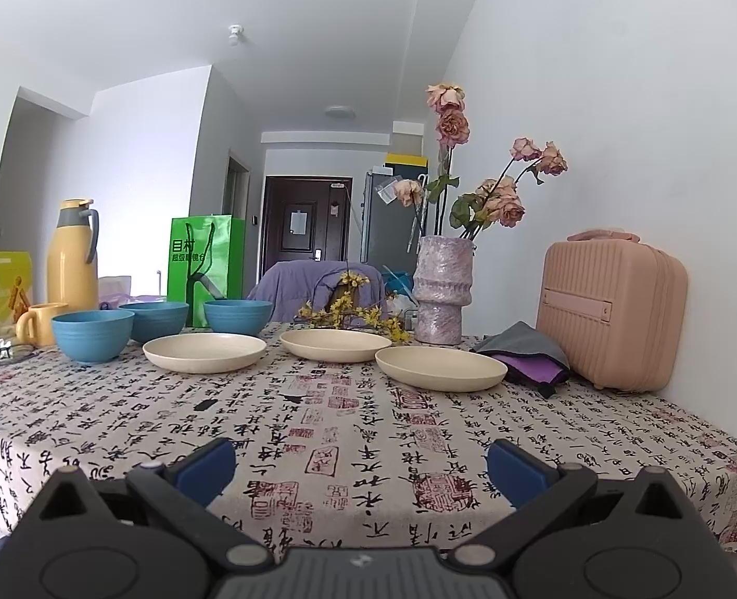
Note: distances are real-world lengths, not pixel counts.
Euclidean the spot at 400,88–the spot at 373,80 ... 27 centimeters
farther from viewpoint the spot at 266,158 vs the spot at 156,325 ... the spot at 266,158
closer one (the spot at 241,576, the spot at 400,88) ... the spot at 241,576
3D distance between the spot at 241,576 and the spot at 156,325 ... 69 centimeters
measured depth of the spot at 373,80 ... 325 centimeters
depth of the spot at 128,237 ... 291 centimeters
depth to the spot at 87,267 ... 73 centimeters
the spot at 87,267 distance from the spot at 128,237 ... 266 centimeters
